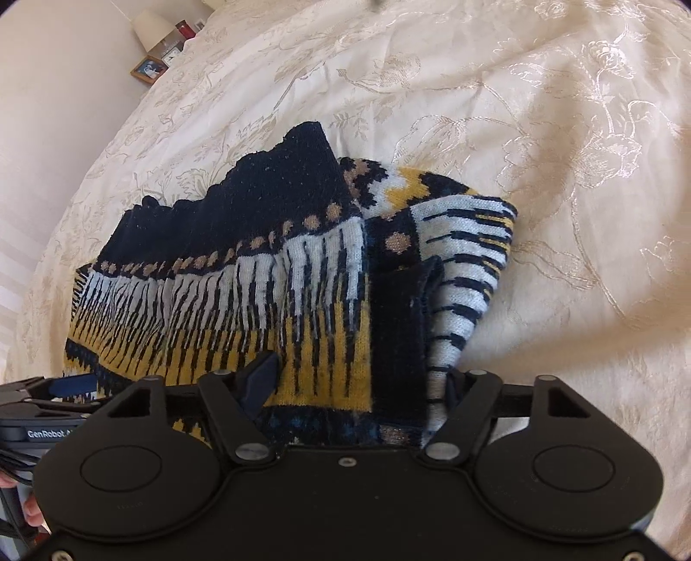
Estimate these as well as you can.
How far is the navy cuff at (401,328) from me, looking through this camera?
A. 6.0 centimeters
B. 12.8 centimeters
B
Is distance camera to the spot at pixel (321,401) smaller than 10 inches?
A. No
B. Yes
B
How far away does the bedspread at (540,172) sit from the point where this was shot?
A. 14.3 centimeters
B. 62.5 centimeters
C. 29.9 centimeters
A
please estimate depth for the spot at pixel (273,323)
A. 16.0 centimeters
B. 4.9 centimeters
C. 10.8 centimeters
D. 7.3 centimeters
A
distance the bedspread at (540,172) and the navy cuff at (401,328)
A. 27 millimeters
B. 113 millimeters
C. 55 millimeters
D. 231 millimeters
B
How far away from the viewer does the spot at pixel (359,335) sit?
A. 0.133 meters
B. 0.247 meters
A
